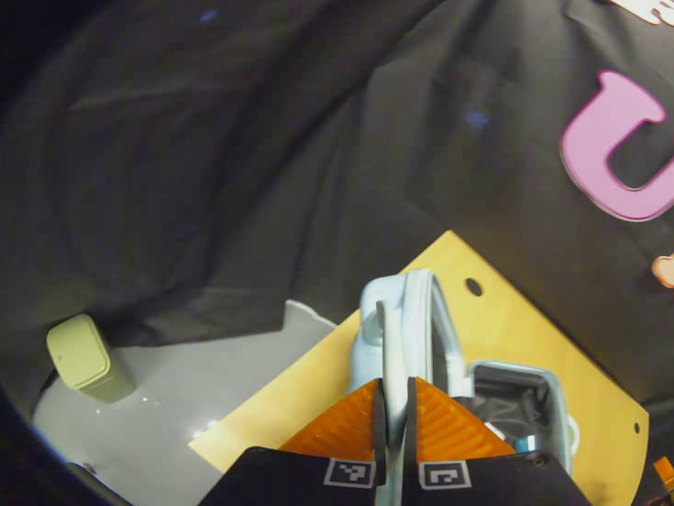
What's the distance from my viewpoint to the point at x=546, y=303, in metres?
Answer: 0.600 metres, roughly.
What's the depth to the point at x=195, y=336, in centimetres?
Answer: I'd say 96.5 centimetres.
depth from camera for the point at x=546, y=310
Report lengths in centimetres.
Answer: I'd estimate 60.9 centimetres.
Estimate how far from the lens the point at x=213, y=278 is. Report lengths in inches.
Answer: The depth is 33.2 inches.
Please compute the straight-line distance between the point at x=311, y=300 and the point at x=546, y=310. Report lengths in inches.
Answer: About 34.5 inches apart.
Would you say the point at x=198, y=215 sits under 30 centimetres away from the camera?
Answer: No.
